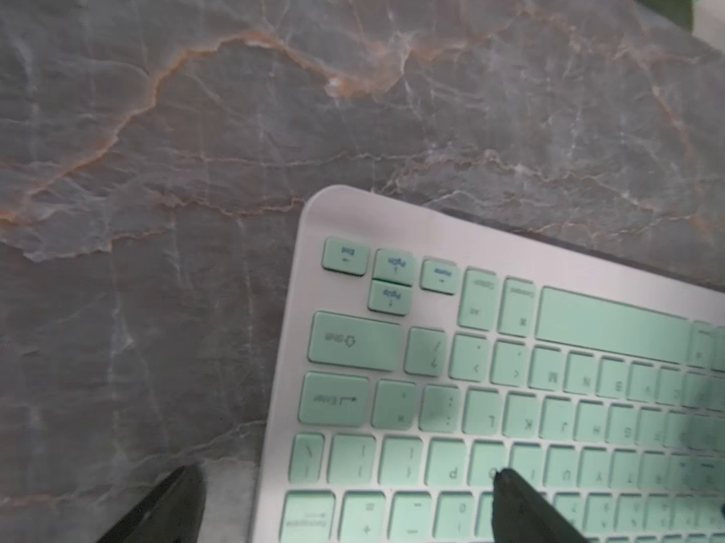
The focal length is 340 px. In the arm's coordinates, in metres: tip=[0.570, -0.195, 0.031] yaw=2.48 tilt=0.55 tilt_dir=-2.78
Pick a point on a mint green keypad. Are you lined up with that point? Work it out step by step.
Mint green keypad: pixel (470, 347)
Where the gripper would land: (330, 463)
Gap right in the image ≈ 0.052 m
Gap up in the image ≈ 0.033 m
Image right, in the arm's axes = (cos(yaw), sin(yaw)) = (cos(2.48), sin(2.48)) = (-0.789, 0.614)
Image up, in the arm's axes = (-sin(yaw), cos(yaw)) = (-0.614, -0.789)
Move = gap right · image right + gap up · image up = 0.052 · (-0.789, 0.614) + 0.033 · (-0.614, -0.789) = (-0.061, 0.006) m
New position = tip + move = (0.570, -0.195) + (-0.061, 0.006) = (0.509, -0.189) m
Distance to move = √((-0.061)² + 0.006²) = 0.061 m
Lined up (within 0.02 m)? 0.061 ≥ 0.02, so no
